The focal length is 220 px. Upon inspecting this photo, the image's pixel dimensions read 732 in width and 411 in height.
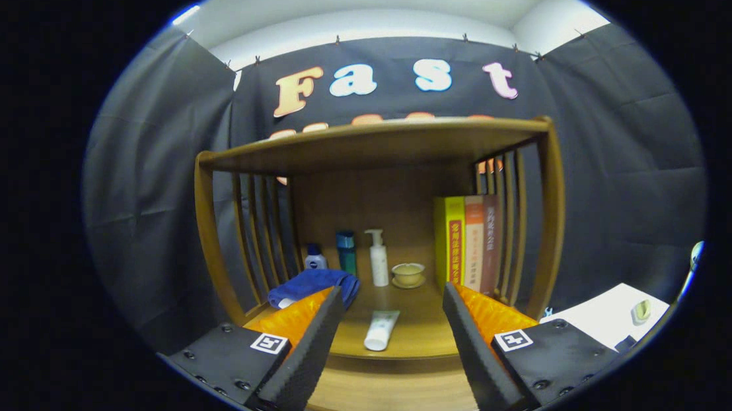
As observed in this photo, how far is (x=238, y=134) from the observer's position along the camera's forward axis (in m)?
1.026

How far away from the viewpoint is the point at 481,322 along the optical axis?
0.085 m

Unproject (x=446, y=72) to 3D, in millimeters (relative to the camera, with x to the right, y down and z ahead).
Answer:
(373, -775, 833)

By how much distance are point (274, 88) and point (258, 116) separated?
20.7 centimetres

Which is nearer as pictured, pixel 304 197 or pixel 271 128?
pixel 304 197

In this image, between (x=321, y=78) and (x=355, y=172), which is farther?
(x=321, y=78)

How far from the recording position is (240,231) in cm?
42.3

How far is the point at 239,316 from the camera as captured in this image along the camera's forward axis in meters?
0.335

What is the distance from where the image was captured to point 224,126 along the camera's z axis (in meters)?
0.983

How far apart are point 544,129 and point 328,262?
0.660 m

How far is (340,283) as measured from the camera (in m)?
0.509

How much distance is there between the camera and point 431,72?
33.24 inches

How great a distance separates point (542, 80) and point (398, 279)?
4.851ft

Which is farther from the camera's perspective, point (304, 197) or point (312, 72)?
point (312, 72)

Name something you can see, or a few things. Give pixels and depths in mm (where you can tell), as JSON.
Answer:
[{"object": "white tube", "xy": [381, 330]}, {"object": "shelf", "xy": [414, 338], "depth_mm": 347}]

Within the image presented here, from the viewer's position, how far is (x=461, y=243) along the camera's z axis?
1.375ft

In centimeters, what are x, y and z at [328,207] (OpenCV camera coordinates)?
(-11.4, 0.7, 63.9)

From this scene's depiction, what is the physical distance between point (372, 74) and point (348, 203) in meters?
0.777
